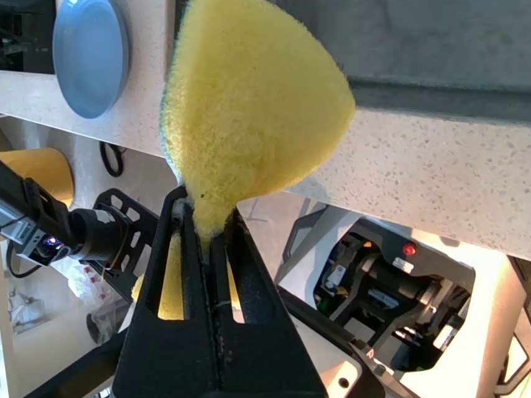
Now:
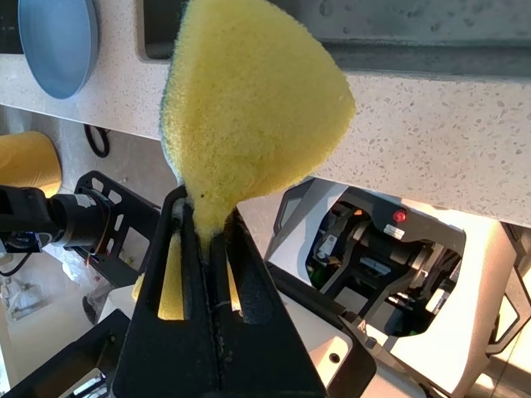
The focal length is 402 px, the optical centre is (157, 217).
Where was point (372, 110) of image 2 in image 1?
[388, 145]
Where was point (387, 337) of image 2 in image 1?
[393, 372]
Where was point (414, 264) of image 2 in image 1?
[422, 299]
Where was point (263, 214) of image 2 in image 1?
[272, 242]
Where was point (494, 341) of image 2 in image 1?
[502, 382]
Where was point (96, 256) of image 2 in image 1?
[111, 271]
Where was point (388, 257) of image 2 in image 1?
[397, 291]
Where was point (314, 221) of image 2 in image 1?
[323, 250]
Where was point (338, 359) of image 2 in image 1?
[347, 384]
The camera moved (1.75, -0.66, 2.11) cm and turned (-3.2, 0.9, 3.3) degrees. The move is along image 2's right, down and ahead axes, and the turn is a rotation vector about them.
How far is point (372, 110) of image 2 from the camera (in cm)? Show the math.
Match in image 1: (388, 145)
Lens distortion: small
Corrected for the turn = (388, 145) rotated by (3.2, -0.9, -3.3) degrees = (377, 109)
Parallax in x = 377 - 372 = 5 px, too small to triangulate
Depth ≈ 34.4 cm
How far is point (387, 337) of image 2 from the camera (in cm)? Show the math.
Match in image 1: (393, 372)
Lens distortion: small
Corrected for the turn = (393, 372) rotated by (3.2, -0.9, -3.3) degrees = (388, 332)
Parallax in y = 332 - 337 = -5 px, too small to triangulate
Depth ≈ 109.5 cm
